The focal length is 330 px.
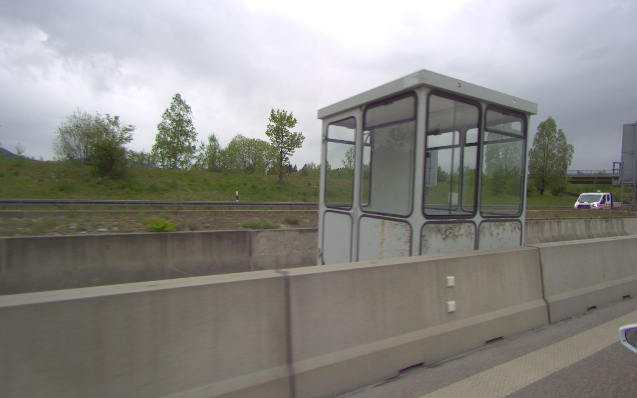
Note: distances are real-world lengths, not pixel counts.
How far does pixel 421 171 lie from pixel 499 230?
5.71 feet

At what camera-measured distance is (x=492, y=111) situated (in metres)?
4.33

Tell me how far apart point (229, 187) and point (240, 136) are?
738 inches

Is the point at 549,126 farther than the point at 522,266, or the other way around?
the point at 549,126

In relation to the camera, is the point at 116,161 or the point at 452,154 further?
the point at 116,161

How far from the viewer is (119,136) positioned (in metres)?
23.2

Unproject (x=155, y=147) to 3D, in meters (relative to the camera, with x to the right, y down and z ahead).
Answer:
(-16.03, -5.06, 31.71)

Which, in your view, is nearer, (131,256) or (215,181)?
(131,256)

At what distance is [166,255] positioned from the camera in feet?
17.7

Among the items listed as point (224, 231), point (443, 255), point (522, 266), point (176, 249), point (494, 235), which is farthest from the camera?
point (224, 231)

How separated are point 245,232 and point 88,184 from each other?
21.3 m

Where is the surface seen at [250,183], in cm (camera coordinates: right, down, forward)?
(-634, -156, 2956)

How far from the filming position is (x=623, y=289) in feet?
17.1

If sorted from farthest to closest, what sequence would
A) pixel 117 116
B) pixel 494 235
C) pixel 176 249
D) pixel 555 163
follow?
pixel 555 163, pixel 117 116, pixel 176 249, pixel 494 235

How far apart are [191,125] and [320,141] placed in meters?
33.4

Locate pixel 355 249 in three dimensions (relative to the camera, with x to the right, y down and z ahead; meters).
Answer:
(0.49, 0.66, 4.64)

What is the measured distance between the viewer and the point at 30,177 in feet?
69.7

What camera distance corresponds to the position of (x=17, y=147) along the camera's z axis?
2645 cm

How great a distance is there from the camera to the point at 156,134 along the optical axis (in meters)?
34.4

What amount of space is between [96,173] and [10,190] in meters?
5.06

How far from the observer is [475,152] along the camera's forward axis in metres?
4.18

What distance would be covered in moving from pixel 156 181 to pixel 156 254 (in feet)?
72.5

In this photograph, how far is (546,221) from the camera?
11.7 metres
